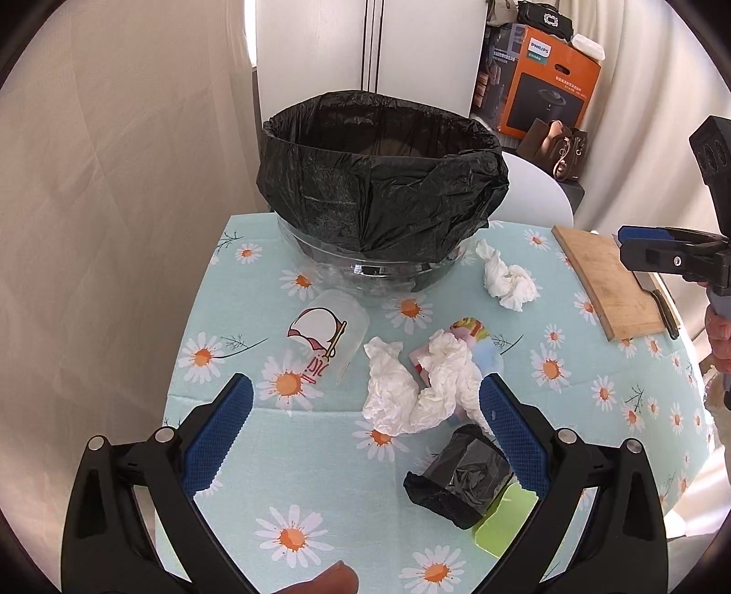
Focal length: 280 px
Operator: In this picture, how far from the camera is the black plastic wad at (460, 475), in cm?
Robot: Looks like 17.4 cm.
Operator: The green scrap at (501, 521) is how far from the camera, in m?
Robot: 0.159 m.
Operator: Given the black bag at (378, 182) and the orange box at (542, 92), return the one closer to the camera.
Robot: Pretty sure it's the black bag.
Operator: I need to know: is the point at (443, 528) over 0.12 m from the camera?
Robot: Yes.
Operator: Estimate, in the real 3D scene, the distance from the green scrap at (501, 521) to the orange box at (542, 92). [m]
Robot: 1.321 m or so.
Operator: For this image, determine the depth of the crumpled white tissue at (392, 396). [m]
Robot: I'd estimate 0.244 m.
